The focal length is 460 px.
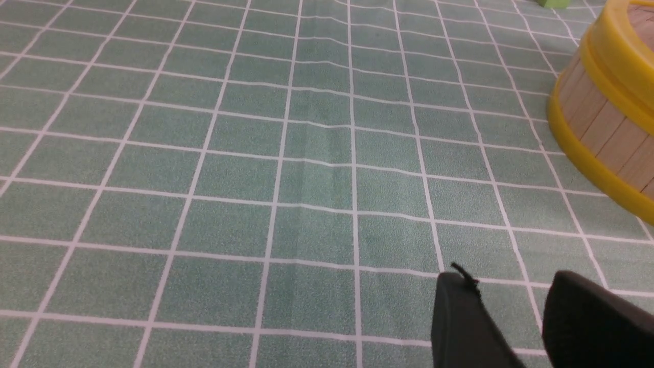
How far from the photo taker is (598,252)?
29.2cm

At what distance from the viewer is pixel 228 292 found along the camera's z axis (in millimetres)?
230

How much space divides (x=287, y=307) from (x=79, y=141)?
0.169m

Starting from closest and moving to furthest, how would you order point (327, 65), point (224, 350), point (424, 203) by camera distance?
point (224, 350) < point (424, 203) < point (327, 65)

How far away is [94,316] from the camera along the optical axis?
0.692 ft

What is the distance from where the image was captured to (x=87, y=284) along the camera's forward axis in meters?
0.221

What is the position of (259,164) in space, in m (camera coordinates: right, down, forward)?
(-0.045, -0.016, 0.295)

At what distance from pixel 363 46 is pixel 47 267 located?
1.013ft

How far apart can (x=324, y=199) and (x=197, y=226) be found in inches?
3.01

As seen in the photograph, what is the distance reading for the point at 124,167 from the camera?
0.904 ft

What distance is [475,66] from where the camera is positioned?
431 mm

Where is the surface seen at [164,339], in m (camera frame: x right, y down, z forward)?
(-0.074, 0.067, 0.209)

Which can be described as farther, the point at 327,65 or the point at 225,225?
the point at 327,65

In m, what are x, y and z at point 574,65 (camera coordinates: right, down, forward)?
(0.191, -0.097, 0.362)

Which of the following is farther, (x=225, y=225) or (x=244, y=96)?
(x=244, y=96)

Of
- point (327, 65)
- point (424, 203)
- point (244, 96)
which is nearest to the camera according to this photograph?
point (424, 203)

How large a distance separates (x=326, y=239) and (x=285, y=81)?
6.17 inches

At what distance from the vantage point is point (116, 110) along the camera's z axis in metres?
0.309

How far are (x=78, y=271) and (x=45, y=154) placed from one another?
0.292 ft

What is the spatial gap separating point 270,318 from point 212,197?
84 mm

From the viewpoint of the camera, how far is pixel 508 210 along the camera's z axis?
30.5 centimetres

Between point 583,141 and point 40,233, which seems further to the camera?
point 583,141

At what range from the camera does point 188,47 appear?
1.230ft
